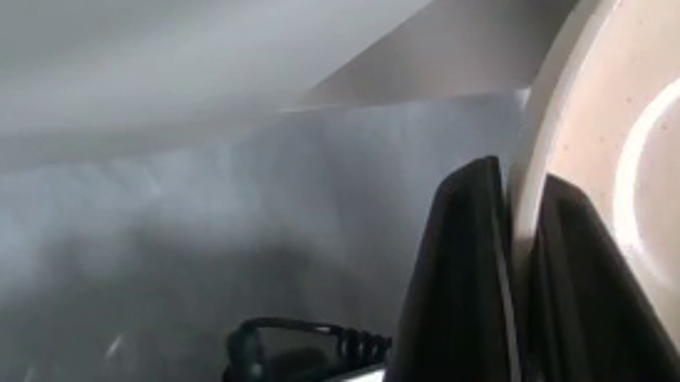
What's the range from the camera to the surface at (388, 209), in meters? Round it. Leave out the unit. 0.81
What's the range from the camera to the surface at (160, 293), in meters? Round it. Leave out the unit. 0.72
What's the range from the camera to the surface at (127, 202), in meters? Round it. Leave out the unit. 0.72
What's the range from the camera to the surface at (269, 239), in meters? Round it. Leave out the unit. 0.76
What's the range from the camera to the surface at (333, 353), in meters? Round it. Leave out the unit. 0.60
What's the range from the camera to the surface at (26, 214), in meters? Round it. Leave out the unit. 0.69
